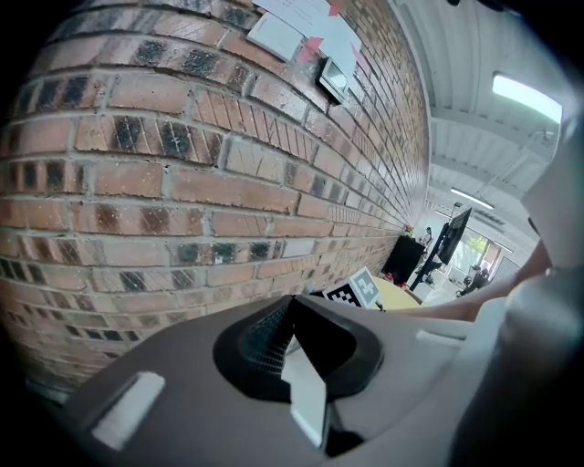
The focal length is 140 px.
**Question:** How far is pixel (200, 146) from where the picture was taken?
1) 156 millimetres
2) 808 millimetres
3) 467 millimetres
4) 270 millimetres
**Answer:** 1)

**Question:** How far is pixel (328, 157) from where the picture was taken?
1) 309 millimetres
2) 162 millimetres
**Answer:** 1)

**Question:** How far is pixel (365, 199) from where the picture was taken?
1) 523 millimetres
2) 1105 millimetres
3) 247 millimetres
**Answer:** 1)

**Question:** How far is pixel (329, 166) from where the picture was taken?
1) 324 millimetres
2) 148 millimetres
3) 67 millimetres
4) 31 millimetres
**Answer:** 1)

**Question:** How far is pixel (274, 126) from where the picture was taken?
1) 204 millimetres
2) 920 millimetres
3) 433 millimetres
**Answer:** 1)

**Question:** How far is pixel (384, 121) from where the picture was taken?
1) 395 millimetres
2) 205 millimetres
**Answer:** 1)

